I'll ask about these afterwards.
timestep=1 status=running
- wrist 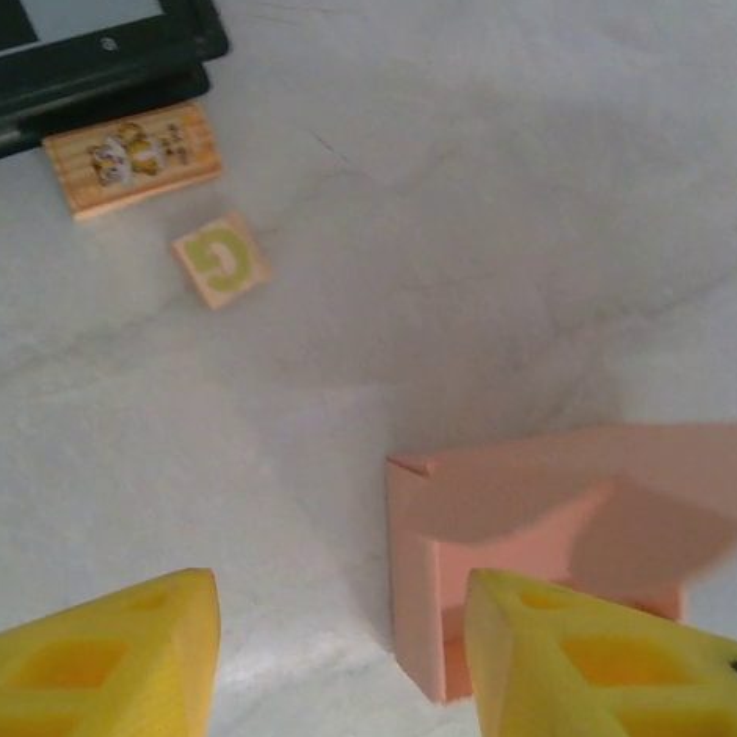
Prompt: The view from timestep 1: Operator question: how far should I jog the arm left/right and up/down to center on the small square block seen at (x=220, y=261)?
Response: left: 1.9 in, up: 0.1 in

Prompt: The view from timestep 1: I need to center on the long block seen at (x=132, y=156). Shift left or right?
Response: left

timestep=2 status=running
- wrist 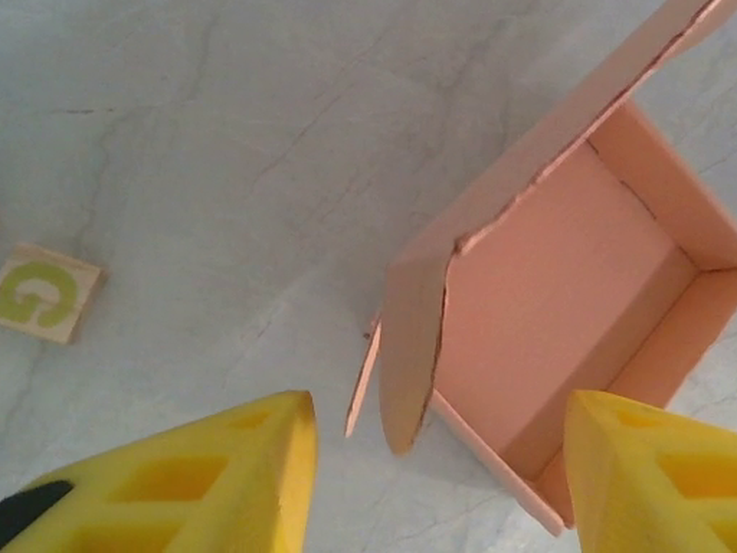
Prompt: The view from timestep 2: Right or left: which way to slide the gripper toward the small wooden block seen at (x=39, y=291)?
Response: left

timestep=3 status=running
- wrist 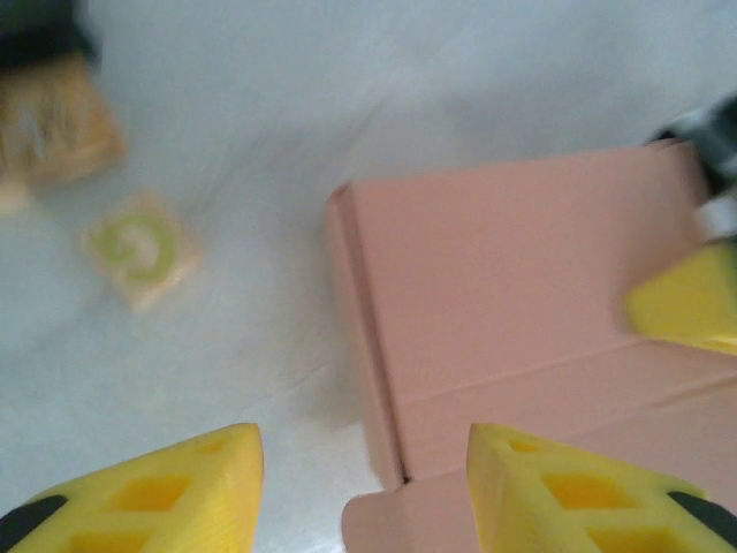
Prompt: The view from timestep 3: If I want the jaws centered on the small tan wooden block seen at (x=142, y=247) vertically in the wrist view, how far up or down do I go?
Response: up: 0.6 in

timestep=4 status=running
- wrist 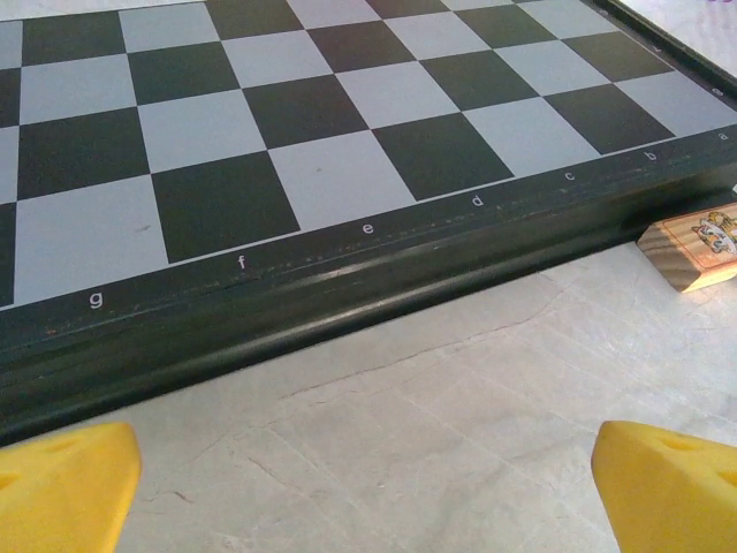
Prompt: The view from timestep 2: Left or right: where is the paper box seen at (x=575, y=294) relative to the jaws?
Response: right

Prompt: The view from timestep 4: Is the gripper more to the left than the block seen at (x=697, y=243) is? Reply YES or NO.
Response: YES

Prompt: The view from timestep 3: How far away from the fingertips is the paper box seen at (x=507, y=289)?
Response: 3.7 in

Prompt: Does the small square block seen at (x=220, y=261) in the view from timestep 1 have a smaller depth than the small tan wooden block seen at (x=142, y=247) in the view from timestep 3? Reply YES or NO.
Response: NO

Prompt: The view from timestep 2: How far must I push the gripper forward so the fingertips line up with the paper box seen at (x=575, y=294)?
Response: 6.1 in

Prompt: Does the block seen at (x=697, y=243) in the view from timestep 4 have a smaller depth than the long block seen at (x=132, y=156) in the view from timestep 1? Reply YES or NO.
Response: YES

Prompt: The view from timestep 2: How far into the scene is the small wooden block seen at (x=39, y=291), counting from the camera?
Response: 7.9 in

